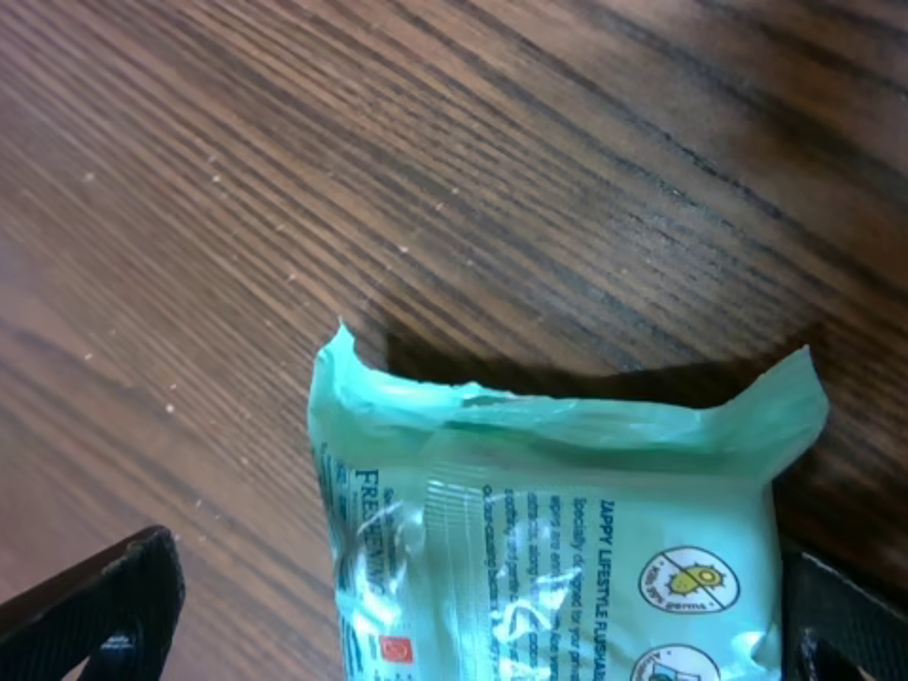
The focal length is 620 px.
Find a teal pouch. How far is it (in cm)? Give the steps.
Location: (557, 551)
Edge pixels: (323, 503), (775, 523)
Size in the image = √((775 − 323)² + (523 − 503)²) = 452 px
Physical size ≈ 6.7 cm
Distance = focal length × physical size ÷ size in the image = 620 × 6.7 ÷ 452 = 9.2 cm
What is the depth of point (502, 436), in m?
0.094
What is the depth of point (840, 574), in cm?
7.8
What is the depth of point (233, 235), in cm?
12.8
